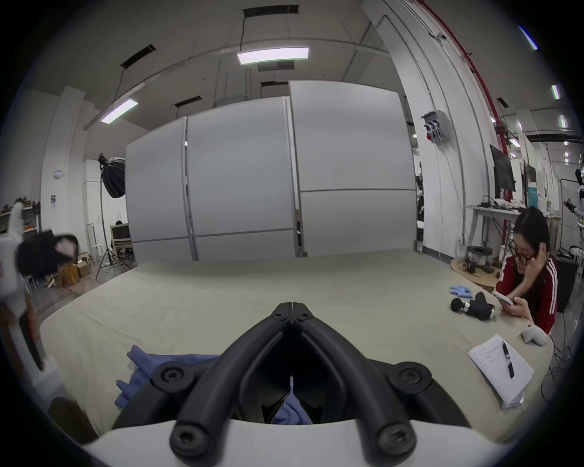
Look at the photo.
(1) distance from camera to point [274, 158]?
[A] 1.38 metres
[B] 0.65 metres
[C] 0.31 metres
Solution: [A] 1.38 metres
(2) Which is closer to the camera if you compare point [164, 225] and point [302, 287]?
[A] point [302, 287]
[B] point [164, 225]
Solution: [A] point [302, 287]
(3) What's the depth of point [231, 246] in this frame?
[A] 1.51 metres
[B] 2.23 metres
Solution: [A] 1.51 metres
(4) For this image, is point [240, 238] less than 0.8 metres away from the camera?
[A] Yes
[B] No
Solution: [B] No
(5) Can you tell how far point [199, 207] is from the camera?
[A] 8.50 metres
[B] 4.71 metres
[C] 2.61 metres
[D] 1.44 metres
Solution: [D] 1.44 metres
